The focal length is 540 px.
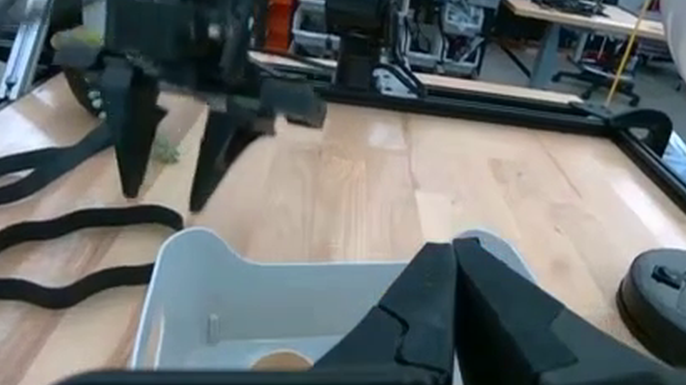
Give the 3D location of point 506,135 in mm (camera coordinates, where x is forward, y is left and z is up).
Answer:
(685, -214, 74)

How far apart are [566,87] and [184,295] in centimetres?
356.2

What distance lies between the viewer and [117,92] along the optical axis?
0.364 metres

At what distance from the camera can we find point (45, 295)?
346 mm

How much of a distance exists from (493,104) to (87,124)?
50.9 cm

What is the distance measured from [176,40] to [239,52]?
0.053m

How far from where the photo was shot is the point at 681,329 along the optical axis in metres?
0.348

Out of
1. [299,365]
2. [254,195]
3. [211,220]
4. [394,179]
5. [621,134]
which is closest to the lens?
[299,365]

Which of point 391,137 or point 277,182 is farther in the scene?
point 391,137

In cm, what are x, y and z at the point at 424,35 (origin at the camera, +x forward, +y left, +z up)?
(227.6, -35.5, 67.7)

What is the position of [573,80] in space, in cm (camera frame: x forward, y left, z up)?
(347.8, -155.8, 75.5)

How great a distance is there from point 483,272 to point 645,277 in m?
0.374

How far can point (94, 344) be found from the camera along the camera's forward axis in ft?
1.072

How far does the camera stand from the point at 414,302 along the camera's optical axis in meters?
0.076

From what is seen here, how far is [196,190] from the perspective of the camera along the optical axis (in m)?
0.374

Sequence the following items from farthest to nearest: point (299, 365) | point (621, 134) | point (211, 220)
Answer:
1. point (621, 134)
2. point (211, 220)
3. point (299, 365)

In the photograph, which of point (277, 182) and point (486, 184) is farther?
point (486, 184)

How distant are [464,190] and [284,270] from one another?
0.279 meters

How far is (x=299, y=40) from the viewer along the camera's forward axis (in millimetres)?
2375

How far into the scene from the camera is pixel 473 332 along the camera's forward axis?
0.267 ft

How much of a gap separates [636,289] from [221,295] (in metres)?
0.296

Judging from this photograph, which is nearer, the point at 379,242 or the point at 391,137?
the point at 379,242

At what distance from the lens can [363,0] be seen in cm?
62.9
